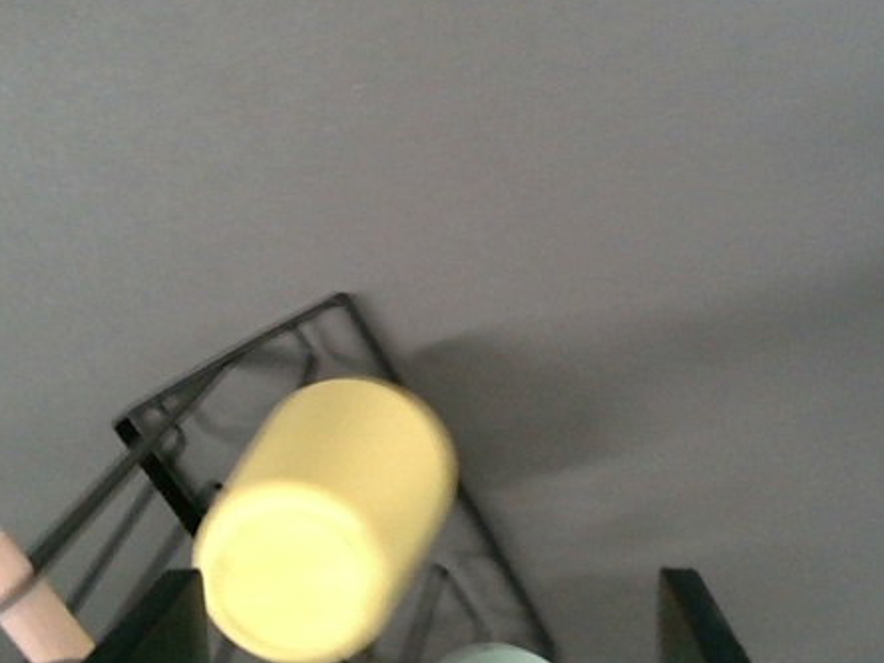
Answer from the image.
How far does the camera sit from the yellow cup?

8.6 inches

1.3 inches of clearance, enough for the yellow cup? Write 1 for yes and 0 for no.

0

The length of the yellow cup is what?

4.2 inches

